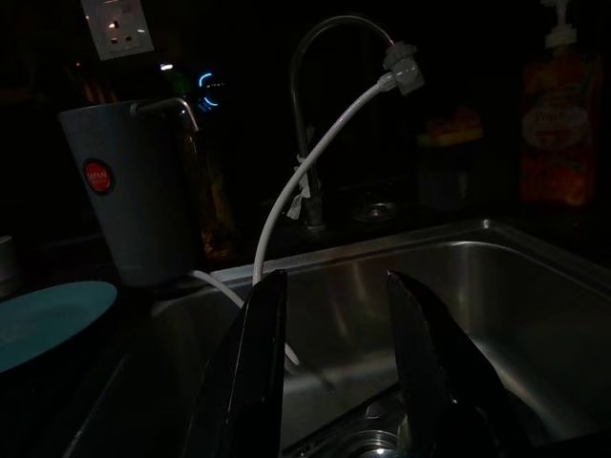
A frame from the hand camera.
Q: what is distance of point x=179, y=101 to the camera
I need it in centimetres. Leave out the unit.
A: 41.5
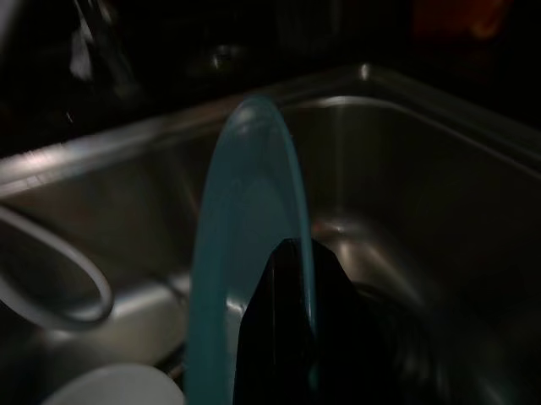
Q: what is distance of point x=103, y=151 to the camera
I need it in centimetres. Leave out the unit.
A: 32.3
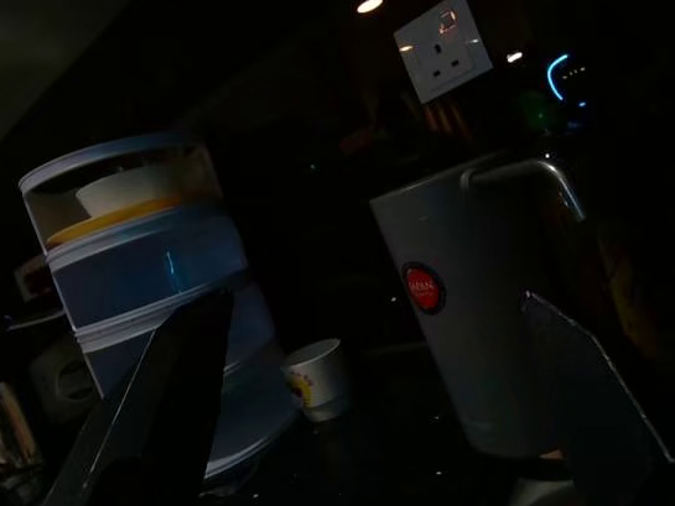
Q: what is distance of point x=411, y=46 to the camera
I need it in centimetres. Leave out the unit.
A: 48.6
